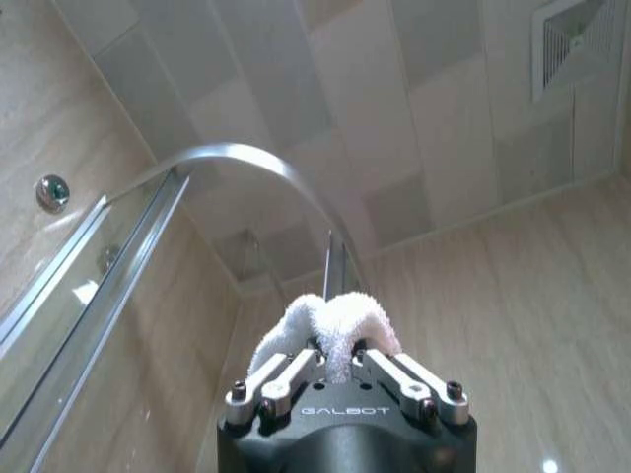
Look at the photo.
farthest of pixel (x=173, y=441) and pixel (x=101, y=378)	pixel (x=173, y=441)
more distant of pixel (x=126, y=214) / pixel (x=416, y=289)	pixel (x=416, y=289)
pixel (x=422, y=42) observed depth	1.21 metres
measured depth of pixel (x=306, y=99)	1.35 metres
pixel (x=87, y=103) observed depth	1.33 metres
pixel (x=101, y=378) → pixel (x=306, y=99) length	1.11 metres
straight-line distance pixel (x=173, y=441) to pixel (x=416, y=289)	1.17 metres
